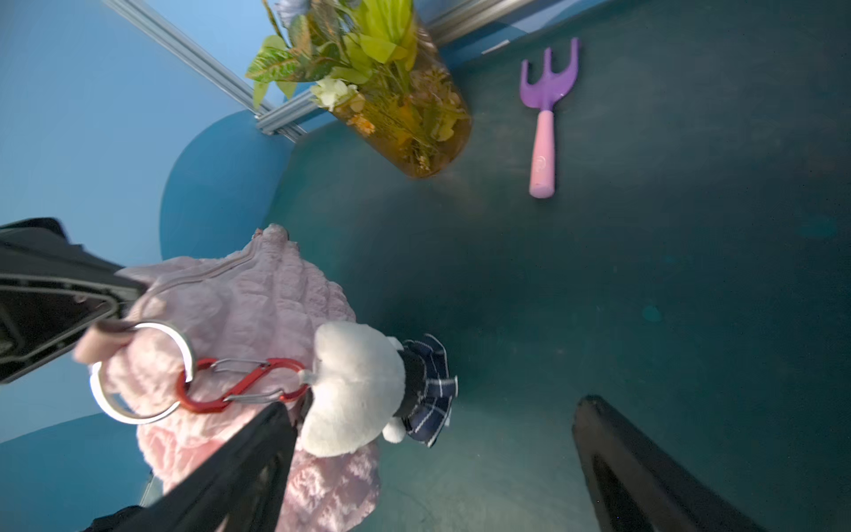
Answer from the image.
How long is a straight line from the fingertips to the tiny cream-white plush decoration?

About 9.4 cm.

